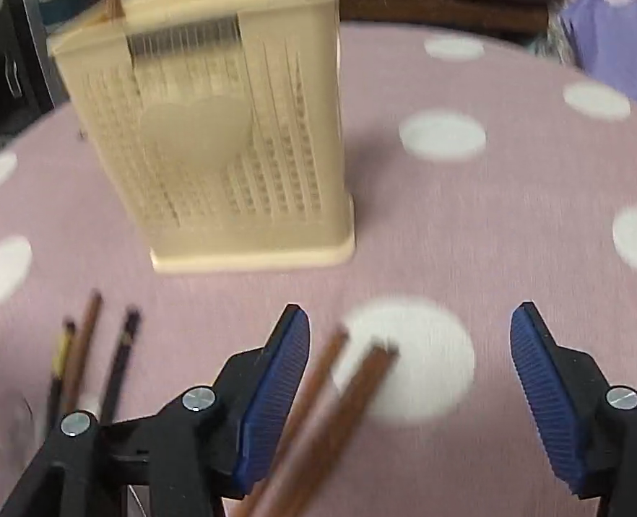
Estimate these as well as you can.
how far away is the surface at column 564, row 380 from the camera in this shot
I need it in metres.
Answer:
I'd say 0.077 m.
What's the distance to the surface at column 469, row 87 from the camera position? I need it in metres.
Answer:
0.390 m.
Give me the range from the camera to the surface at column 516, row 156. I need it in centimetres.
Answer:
Its depth is about 30.9 cm.
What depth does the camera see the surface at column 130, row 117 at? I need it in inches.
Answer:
Depth: 7.6 in.
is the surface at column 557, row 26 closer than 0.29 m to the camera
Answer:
No.
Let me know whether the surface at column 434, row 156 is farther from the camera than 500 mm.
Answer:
No.
